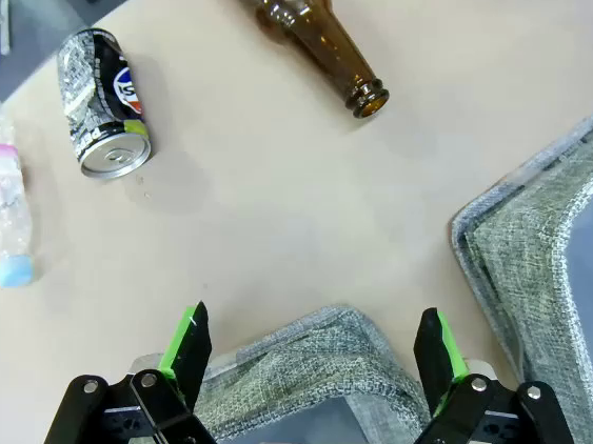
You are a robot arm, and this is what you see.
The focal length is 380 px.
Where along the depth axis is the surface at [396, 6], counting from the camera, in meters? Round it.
0.25 meters

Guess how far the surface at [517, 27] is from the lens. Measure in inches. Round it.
10 inches

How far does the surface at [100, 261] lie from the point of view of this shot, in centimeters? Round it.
26 centimeters

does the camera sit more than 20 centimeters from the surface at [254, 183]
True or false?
true

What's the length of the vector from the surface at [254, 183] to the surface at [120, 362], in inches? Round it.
6 inches

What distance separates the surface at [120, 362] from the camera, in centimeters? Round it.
25 centimeters

